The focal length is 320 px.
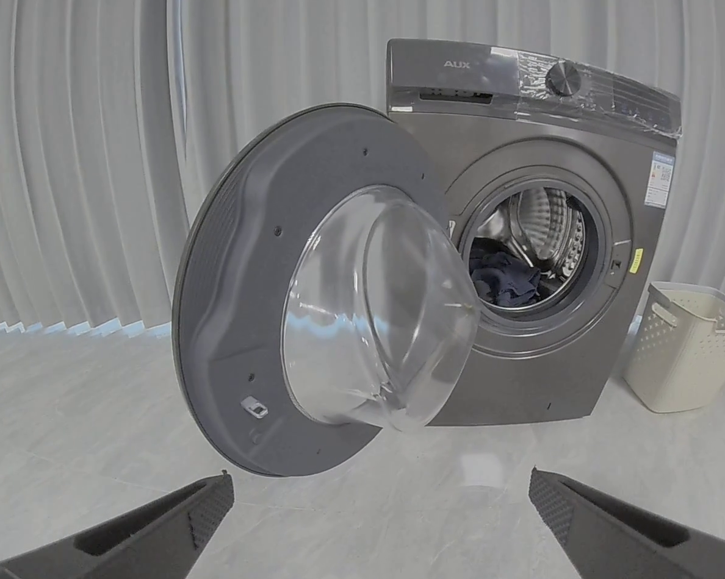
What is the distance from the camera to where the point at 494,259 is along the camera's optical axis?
799 millimetres

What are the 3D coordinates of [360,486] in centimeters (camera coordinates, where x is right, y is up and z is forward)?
(-0.6, -43.2, 61.8)

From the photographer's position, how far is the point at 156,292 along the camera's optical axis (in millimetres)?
1201

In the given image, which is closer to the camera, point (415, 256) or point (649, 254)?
point (415, 256)

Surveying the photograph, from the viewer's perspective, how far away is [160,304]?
122.3cm

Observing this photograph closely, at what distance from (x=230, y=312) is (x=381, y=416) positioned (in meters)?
0.161

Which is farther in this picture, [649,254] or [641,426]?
[641,426]

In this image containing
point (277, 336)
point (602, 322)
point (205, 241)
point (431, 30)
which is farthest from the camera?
point (431, 30)

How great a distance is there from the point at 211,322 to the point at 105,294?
4.971 ft

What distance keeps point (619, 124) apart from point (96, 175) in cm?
162.3

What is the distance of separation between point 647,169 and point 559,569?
0.793 meters

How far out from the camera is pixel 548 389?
2.247ft

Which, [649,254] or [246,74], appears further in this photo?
[246,74]

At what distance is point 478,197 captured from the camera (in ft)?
1.754

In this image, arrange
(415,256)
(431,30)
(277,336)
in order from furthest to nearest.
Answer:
(431,30) → (415,256) → (277,336)

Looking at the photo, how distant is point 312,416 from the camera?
31.3cm

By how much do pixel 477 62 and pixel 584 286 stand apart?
486 mm

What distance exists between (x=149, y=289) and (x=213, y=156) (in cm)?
62.3

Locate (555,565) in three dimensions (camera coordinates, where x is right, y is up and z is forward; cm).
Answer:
(36.5, -51.7, 40.1)

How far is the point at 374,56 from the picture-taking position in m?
0.852

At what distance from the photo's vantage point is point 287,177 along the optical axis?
23.6cm

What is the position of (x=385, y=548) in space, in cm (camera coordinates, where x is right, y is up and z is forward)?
(4.0, -49.0, 48.2)

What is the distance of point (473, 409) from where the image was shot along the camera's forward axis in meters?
0.724
